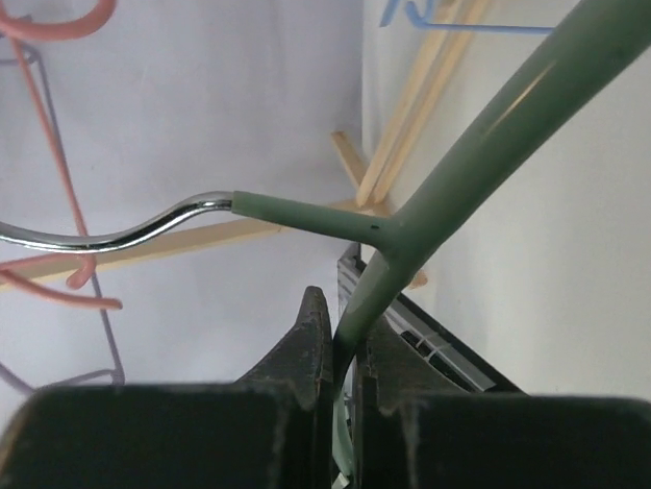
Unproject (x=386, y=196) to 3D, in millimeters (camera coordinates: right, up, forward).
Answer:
(85, 66, 614)

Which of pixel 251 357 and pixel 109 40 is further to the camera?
pixel 251 357

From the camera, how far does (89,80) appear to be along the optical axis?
547 mm

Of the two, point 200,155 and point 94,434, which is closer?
point 94,434

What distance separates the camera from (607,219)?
1.094ft

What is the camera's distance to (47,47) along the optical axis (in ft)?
1.703

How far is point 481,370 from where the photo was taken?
0.517m

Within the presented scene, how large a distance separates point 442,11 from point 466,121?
0.350 feet

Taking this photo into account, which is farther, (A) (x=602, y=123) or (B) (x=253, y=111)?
(B) (x=253, y=111)

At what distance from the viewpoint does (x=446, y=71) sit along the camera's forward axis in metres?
0.447

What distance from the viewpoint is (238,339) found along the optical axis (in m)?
0.795

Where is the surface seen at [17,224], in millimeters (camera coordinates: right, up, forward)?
(-383, 25, 578)

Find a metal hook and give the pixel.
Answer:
(63, 239)

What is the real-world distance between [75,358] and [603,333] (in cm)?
68.7

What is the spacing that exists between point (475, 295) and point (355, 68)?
0.393m

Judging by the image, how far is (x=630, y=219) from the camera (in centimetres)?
31.7

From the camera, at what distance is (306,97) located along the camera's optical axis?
0.667m

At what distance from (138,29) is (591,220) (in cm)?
53.5
